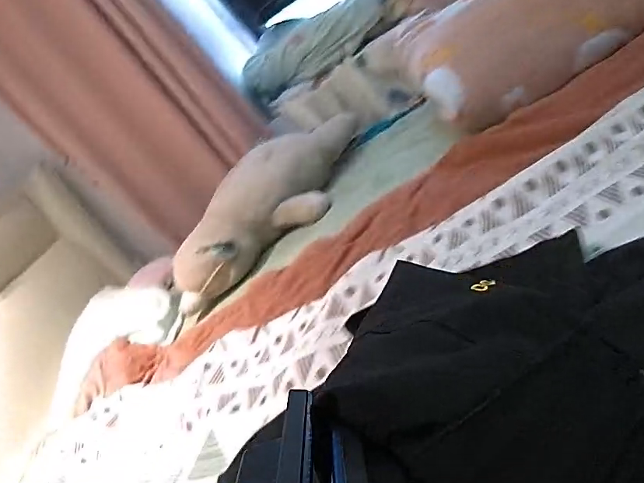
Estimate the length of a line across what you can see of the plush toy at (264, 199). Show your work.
Actual size ≈ 58.8 cm
Edges: (173, 271), (355, 129)
Size in pixels = √((355 − 173)² + (271 − 129)²) = 231 px
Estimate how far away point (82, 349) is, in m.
1.204
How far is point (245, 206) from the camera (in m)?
1.100
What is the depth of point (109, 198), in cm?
158.5
